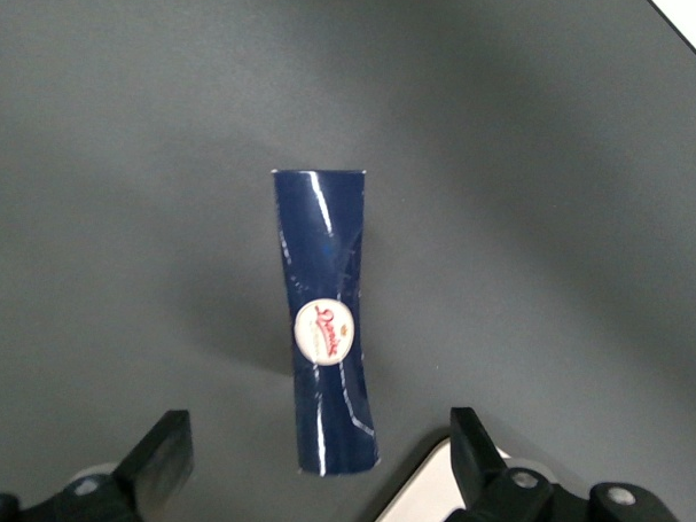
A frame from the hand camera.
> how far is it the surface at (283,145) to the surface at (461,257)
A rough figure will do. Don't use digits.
sixteen centimetres
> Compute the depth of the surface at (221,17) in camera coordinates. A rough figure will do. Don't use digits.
thirty-two centimetres
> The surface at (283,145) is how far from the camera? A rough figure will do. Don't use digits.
thirty-three centimetres
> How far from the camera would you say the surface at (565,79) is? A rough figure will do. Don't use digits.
thirty-three centimetres
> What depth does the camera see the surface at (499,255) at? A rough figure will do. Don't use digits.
thirty-five centimetres
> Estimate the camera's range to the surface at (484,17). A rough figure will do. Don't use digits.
thirty-three centimetres
